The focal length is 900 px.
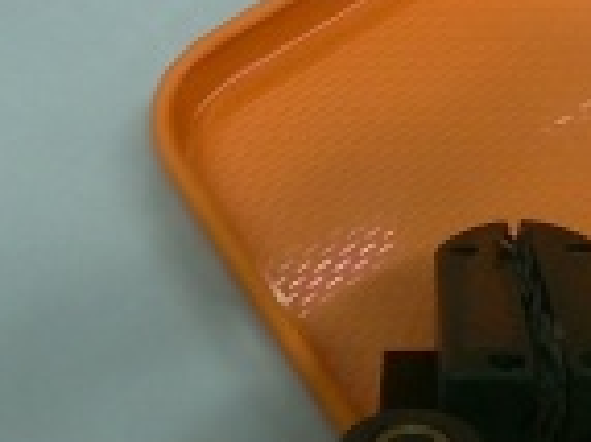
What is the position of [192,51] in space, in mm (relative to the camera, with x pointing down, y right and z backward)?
(-23, -14, -129)

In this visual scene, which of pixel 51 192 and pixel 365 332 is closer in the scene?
pixel 365 332

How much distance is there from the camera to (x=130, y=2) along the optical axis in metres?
0.14

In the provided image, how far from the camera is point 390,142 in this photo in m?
0.12

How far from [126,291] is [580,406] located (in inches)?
2.85

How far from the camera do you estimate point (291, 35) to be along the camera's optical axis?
13.2 cm

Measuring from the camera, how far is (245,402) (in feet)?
0.37

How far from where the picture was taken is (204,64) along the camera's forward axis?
129 millimetres

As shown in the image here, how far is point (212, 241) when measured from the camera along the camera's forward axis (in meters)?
0.12

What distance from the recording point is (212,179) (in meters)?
0.13

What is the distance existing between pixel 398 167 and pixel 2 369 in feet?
0.19

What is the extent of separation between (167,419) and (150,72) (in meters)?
0.05

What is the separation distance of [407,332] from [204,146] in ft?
0.14

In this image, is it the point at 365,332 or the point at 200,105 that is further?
the point at 200,105

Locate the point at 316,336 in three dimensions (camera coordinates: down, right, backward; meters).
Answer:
(0.015, 0.003, -0.114)

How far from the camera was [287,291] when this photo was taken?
118 mm

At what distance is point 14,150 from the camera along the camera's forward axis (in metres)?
0.13

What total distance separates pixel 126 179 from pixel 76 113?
1.4 centimetres

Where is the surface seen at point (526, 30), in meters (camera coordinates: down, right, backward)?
(-0.027, 0.033, -0.127)

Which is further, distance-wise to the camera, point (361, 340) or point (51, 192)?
point (51, 192)
